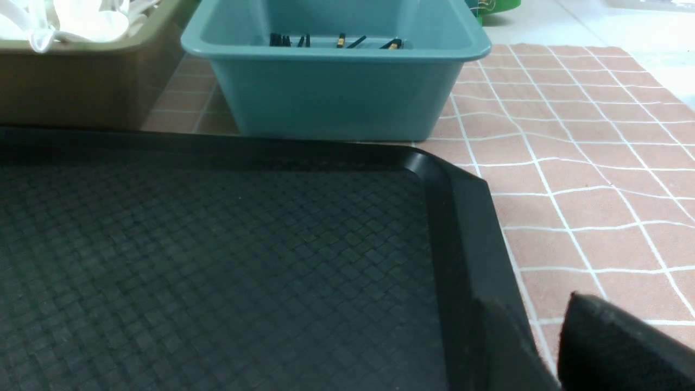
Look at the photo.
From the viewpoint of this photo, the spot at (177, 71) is 52.6 cm away.
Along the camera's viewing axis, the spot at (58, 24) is 44.6 cm out.
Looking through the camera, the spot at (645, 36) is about 64.7 cm away.
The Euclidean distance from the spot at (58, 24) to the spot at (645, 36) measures 68.0 cm.
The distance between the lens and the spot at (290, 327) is 27.9 cm.
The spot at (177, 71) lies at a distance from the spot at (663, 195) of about 47.5 cm.
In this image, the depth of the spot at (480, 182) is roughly 35.2 cm.
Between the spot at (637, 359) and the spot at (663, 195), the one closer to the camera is the spot at (637, 359).
